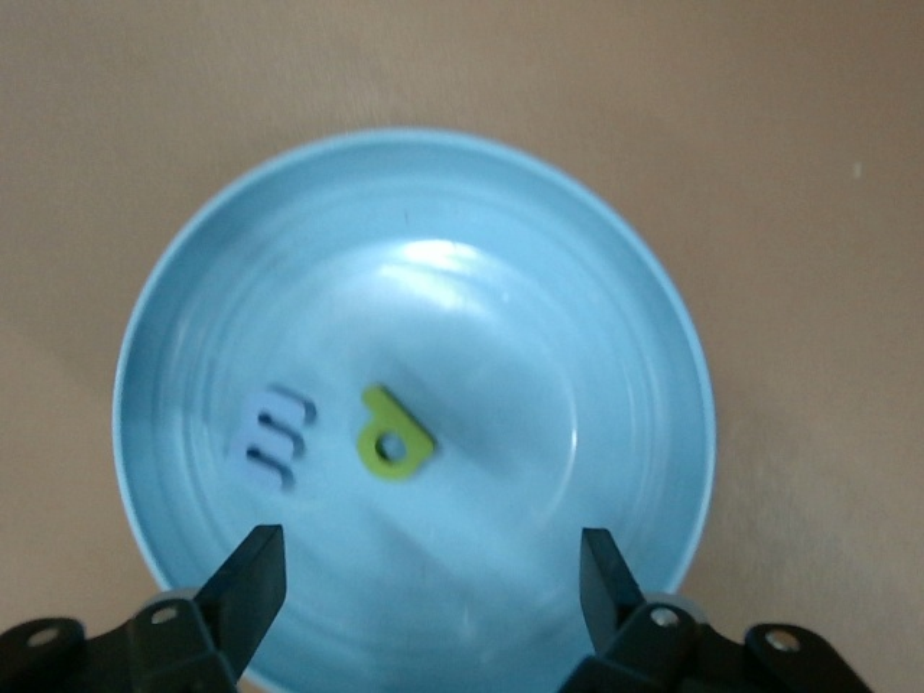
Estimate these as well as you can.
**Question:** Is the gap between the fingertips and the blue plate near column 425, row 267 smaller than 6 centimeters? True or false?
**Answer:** False

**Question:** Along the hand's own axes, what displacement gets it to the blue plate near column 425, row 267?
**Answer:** Left 0.4 centimeters, up 8.9 centimeters, forward 4.1 centimeters

